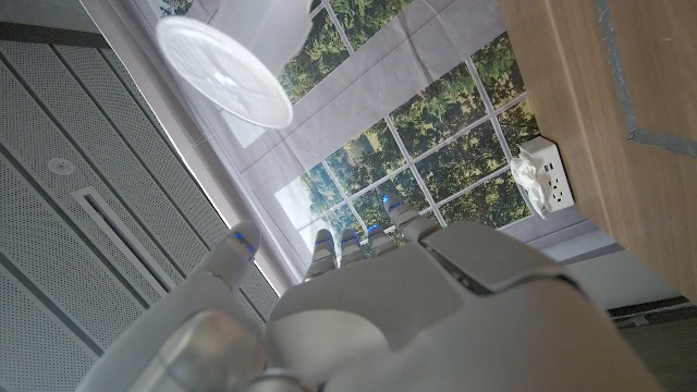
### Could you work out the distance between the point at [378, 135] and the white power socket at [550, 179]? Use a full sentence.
The segment joining the point at [378, 135] and the white power socket at [550, 179] has a length of 36.7 cm.

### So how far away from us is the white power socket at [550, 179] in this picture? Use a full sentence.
The range from the camera to the white power socket at [550, 179] is 49.6 cm.

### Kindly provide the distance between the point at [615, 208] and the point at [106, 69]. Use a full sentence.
The vector from the point at [615, 208] to the point at [106, 69] has a length of 205.5 cm.

